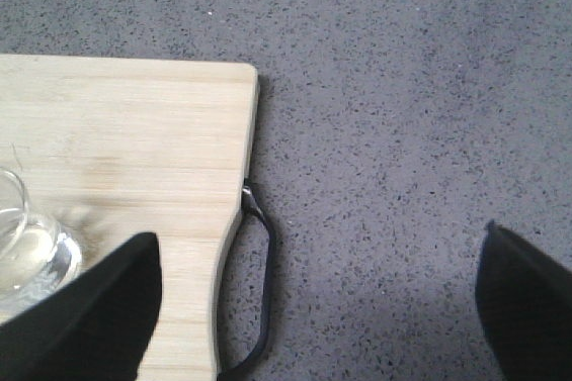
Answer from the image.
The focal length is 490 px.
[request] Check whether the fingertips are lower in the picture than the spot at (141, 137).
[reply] Yes.
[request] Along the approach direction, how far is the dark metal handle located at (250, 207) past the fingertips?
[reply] It's 13.9 cm.
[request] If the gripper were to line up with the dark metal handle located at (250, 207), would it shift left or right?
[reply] For the dark metal handle located at (250, 207), it's left.
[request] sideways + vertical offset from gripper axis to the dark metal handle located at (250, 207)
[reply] In the gripper's own frame, pointing the fingers straight at the dark metal handle located at (250, 207) calls for a shift of 4.0 cm to the left and 6.3 cm down.
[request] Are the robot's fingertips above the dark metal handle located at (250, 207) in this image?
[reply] No.
